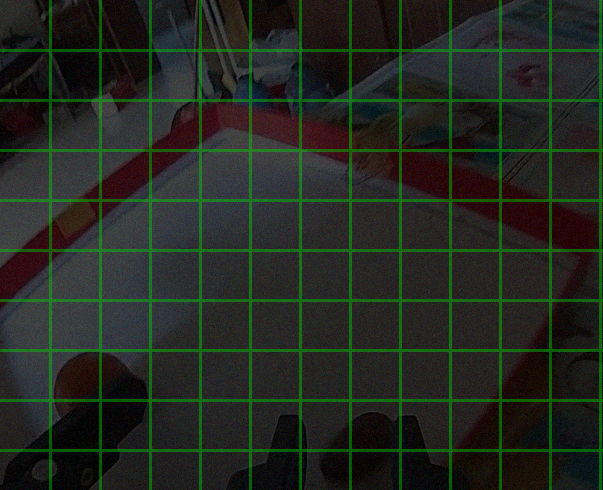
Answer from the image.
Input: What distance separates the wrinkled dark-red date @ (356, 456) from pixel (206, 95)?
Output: About 2.37 m
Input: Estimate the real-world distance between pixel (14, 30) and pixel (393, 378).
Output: About 4.93 m
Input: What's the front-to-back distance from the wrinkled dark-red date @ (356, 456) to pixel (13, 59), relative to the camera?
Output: About 2.68 m
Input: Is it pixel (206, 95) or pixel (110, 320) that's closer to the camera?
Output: Pixel (110, 320)
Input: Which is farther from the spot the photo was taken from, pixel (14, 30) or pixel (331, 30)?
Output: Pixel (14, 30)
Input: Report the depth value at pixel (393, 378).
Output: About 0.16 m
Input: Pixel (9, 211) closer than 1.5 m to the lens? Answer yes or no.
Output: No
